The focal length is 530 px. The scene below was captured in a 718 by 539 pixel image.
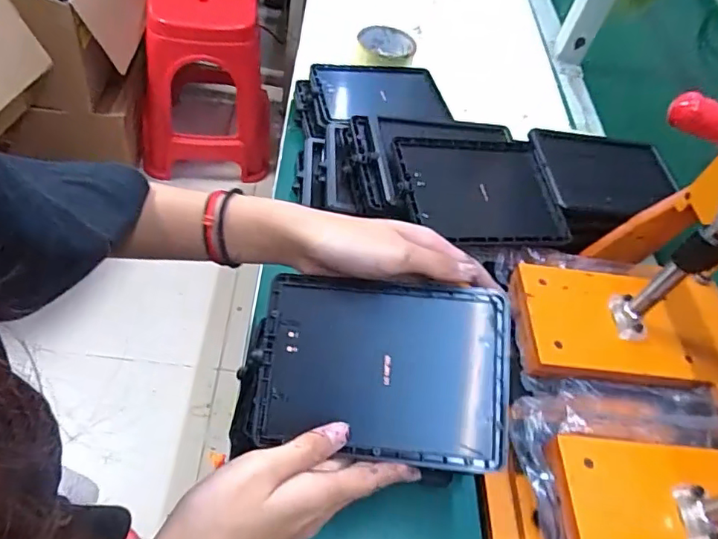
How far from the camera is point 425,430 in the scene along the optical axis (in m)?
0.35

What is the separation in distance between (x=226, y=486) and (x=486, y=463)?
0.17 m

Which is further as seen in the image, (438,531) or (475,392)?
(438,531)

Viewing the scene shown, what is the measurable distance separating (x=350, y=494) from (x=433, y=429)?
2.97 inches

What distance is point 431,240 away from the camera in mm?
363

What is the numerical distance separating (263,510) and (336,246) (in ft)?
0.52

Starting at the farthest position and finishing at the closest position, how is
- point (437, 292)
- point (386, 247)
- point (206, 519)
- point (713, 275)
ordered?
point (713, 275) > point (437, 292) > point (386, 247) > point (206, 519)

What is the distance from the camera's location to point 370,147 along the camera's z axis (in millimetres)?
534

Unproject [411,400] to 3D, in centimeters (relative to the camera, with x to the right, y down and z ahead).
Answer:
(3.5, 8.8, 36.0)

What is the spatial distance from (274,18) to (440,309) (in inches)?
90.18

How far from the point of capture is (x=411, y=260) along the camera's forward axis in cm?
34.6

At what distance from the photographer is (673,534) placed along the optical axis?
37.7 centimetres

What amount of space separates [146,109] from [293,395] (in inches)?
55.63

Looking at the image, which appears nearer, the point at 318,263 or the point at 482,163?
the point at 318,263

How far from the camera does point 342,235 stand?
34.7cm

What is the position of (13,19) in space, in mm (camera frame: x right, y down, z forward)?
(-738, -533, 1100)

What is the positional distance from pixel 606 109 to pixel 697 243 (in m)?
0.59

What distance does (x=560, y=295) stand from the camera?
48.5 centimetres

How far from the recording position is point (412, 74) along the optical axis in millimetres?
716

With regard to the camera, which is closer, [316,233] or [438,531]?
[316,233]

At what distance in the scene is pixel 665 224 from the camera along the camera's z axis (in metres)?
0.50

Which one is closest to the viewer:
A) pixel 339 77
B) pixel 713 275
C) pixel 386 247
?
pixel 386 247

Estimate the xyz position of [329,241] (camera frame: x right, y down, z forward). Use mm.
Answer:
(-19, -18, 344)
